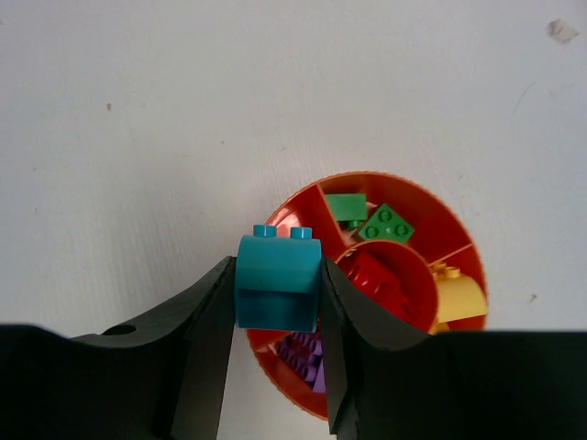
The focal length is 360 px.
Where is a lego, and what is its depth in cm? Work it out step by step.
Location: (278, 268)
Opposite edges: (274, 329), (280, 237)
Size in the image = sqrt((280 - 274)^2 + (329 - 237)^2) = 92 px
Real size ≈ 3.7 cm
Distance from the camera = focal length * real size / size in the image = 360 * 3.7 / 92 = 14.5 cm
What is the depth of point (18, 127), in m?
0.299
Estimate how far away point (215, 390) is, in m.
0.104
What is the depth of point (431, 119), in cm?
33.2
